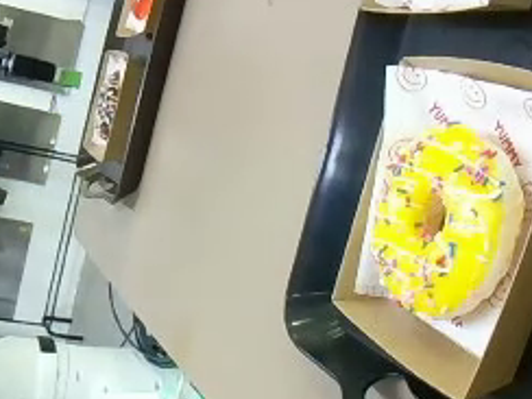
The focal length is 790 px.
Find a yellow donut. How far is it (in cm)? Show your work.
Pixel: (450, 212)
Endpoints: (430, 317), (464, 128)
Size in pixels = sqrt((464 - 430)^2 + (317 - 128)^2) = 192 px
Actual size: about 9.2 cm
Depth = focal length * actual size / size in pixels = 790 * 9.2 / 192 = 37.9 cm
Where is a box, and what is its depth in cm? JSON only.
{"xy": [463, 376], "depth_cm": 34.7}
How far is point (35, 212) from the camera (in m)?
4.52
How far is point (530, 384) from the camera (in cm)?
33.7
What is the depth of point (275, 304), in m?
0.59
